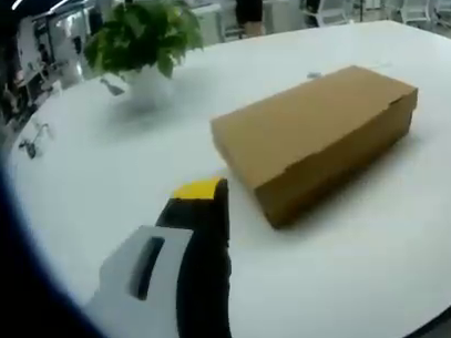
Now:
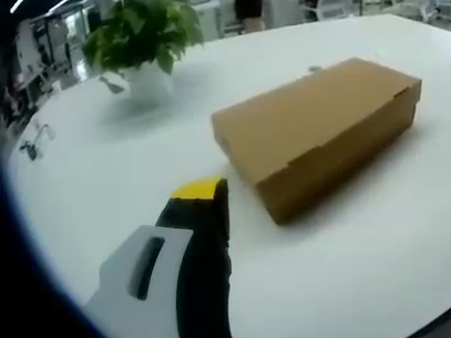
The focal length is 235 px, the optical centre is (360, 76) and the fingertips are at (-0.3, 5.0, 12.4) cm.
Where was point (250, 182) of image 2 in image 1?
[249, 187]
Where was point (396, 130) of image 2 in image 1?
[392, 137]
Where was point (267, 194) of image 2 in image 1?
[265, 199]
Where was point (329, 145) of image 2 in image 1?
[326, 152]
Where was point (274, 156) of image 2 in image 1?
[272, 161]
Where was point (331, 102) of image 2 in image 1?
[329, 109]
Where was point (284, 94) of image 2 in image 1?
[283, 100]
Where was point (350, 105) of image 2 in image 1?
[347, 113]
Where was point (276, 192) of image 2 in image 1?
[274, 197]
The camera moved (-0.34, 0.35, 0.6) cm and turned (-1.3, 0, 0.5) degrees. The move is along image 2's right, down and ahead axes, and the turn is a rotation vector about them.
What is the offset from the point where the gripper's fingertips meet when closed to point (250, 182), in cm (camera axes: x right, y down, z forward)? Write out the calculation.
Match in image 1: (249, 187)
Lens distortion: too large to triangulate
Depth by eye ≈ 19.1 cm
Right of the camera ≈ -10.5 cm
Down from the camera ≈ 10.1 cm
From the fingertips = (right, down, depth) - fingertips = (-10.5, 10.1, 19.1) - (-0.3, 5.0, 12.4) = (-10.2, 5.1, 6.7) cm
Between the fingers? no
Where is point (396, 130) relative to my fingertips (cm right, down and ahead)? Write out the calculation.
Match in image 1: (392, 137)
Lens distortion: small
With the camera's turn undone = (392, 137) rotated by (1.3, 0, -0.5) degrees = (392, 131)
Parallax in x = 392 - 396 = -4 px, too small to triangulate
Depth by eye ≈ 37.6 cm
Right of the camera ≈ 5.9 cm
Down from the camera ≈ 8.8 cm
From the fingertips = (right, down, depth) - fingertips = (5.9, 8.8, 37.6) - (-0.3, 5.0, 12.4) = (6.2, 3.8, 25.2) cm
Between the fingers? no
